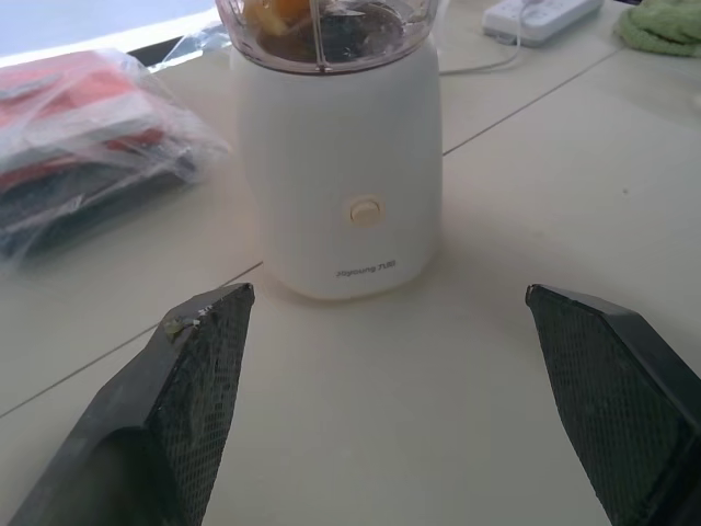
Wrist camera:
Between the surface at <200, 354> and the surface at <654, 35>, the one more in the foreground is the surface at <200, 354>.
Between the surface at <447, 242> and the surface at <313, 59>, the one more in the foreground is the surface at <313, 59>.
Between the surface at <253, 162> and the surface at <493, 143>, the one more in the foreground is the surface at <253, 162>.
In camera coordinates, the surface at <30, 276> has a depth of 33.6 centimetres.
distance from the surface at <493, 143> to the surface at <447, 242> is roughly 14.1 centimetres
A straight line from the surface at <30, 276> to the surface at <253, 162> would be 22.7 centimetres long.
